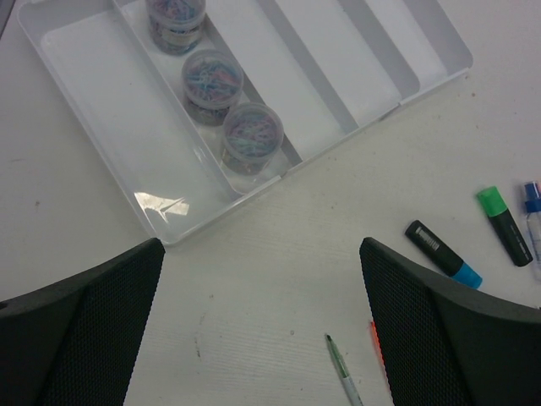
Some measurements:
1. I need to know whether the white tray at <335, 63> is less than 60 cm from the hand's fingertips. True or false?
True
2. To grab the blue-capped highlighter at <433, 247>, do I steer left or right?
My answer: right.
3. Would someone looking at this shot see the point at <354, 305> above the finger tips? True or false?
False.
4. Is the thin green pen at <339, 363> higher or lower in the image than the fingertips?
The thin green pen at <339, 363> is lower in the image.
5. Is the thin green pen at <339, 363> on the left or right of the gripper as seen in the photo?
It's right for the thin green pen at <339, 363>.
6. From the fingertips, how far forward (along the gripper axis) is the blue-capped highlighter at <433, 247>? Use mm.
Approx. 137 mm.
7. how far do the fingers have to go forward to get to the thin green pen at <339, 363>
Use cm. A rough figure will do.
3 cm or so.
